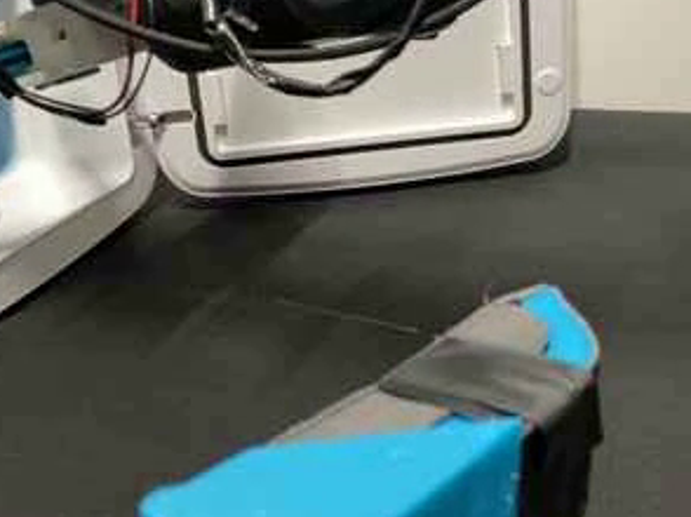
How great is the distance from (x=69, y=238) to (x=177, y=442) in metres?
0.210

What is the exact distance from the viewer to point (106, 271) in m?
0.596

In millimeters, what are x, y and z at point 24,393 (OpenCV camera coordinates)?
(-142, 59, 478)

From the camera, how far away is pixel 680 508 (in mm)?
359

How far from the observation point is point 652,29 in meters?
0.748

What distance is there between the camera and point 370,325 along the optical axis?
0.503 m

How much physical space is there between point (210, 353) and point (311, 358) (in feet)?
0.160

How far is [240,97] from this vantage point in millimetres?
668

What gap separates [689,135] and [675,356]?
1.012ft

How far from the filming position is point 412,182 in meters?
0.678

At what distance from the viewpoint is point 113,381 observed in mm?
479

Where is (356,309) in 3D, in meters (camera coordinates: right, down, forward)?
(0.005, 0.025, 0.520)

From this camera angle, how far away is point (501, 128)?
0.666 m

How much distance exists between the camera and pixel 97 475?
1.356 ft

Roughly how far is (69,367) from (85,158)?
0.670 feet

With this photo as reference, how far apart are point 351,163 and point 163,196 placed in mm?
130

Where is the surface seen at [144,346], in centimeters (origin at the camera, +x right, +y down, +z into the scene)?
(-9.5, 4.2, 50.6)
